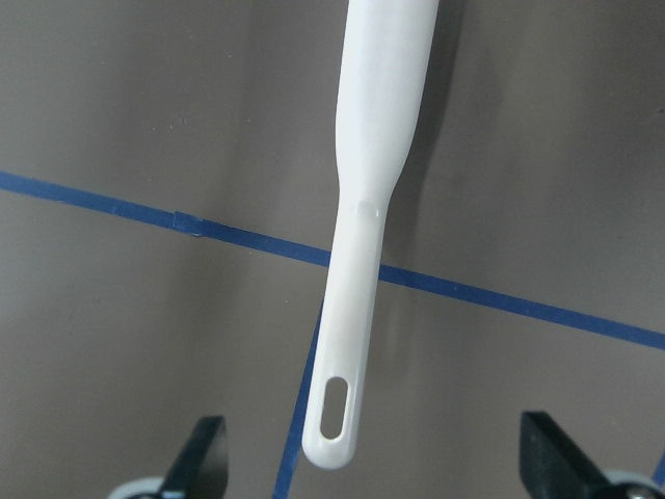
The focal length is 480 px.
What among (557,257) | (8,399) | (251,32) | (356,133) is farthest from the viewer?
(8,399)

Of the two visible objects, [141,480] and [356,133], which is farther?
[141,480]

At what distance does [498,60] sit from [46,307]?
0.302m

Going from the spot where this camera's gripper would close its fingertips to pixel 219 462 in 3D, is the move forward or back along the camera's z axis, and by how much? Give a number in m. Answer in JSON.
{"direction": "back", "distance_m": 0.023}

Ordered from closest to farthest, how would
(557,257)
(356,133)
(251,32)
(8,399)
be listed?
(356,133), (251,32), (557,257), (8,399)

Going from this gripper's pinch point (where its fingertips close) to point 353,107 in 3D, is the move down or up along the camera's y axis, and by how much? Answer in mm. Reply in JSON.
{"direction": "up", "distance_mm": 122}

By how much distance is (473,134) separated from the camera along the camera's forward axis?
10.62 inches

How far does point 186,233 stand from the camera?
283mm

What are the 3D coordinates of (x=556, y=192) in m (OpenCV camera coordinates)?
(0.125, -0.031, 0.277)

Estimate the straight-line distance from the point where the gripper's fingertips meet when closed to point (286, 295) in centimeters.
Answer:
14.2

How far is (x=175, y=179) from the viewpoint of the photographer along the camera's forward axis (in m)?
0.276

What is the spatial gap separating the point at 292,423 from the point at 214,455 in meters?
0.188

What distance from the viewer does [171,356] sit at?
0.301 m

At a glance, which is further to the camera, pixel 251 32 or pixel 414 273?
pixel 414 273

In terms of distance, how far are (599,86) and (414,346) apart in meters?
0.182

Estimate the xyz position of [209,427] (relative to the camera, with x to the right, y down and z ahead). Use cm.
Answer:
(-3.6, 5.1, 13.5)

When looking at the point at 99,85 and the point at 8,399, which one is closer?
the point at 99,85

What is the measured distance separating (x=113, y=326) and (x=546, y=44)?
0.983ft

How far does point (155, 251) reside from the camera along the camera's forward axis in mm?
286

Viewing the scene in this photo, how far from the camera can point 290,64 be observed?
26.2 cm

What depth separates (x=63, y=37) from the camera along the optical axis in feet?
0.853

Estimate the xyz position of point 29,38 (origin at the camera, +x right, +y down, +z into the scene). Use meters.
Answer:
(-0.169, -0.113, 0.260)

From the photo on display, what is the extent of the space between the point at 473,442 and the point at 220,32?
290 mm

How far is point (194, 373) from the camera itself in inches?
11.93

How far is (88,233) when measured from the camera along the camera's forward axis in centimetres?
28.4

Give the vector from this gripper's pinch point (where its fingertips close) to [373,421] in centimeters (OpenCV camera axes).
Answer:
(1.2, 5.3, 15.0)

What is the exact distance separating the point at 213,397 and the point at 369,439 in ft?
0.341
